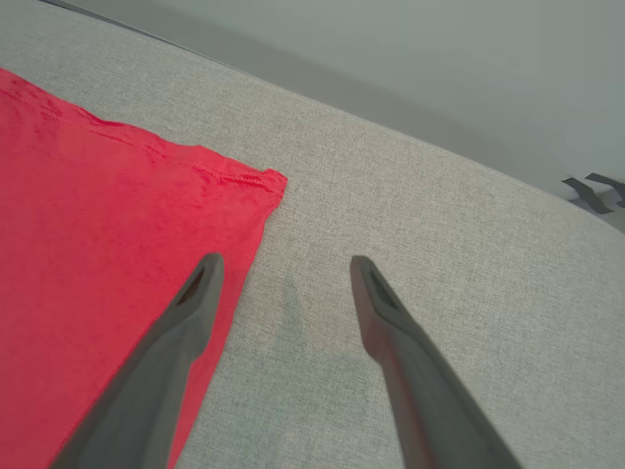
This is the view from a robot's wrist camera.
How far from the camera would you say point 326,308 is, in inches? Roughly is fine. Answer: approximately 9in
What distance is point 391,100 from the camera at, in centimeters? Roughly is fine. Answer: approximately 49cm
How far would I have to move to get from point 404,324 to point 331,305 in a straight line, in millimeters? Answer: approximately 159mm
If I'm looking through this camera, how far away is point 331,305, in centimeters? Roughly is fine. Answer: approximately 24cm
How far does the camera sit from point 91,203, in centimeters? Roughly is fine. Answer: approximately 21cm
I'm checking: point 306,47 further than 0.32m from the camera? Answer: yes
